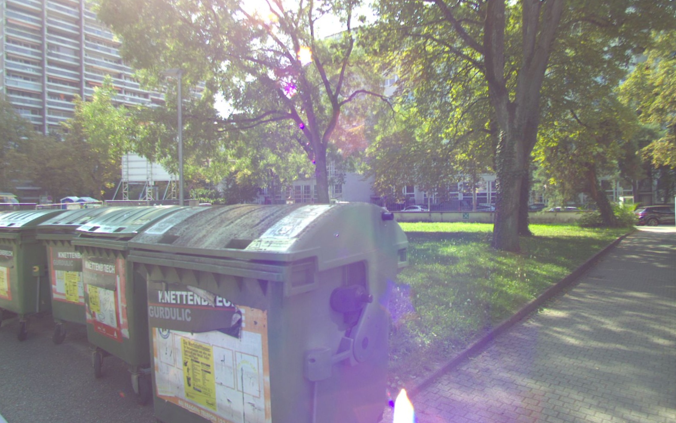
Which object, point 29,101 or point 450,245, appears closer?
point 450,245

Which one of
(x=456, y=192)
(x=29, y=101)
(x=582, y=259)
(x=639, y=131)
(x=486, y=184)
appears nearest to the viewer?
(x=582, y=259)

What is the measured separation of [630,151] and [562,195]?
3.91 m

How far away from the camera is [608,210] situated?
21964mm

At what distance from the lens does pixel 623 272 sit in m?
9.14

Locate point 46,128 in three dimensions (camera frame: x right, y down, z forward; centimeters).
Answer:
(-5046, -1385, 7189)

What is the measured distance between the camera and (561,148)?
19839mm

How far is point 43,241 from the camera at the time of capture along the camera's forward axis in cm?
468

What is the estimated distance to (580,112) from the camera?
58.5 ft

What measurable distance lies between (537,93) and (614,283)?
204 inches

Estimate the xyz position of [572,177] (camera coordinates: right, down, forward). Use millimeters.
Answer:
(12124, -1752, 22648)

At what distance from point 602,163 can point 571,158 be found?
2104mm

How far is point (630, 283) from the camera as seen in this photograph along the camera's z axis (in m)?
7.75

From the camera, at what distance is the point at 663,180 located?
162ft

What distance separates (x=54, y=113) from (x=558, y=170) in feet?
272

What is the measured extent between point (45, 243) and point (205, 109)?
38.4 ft

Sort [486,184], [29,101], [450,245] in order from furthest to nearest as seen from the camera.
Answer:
[29,101]
[486,184]
[450,245]

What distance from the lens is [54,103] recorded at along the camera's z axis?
72.7 m

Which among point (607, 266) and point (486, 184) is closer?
point (607, 266)

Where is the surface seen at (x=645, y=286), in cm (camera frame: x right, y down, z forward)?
(517, 122, 748)

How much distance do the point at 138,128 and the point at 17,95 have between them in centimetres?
7710

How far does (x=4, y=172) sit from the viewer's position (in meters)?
37.3
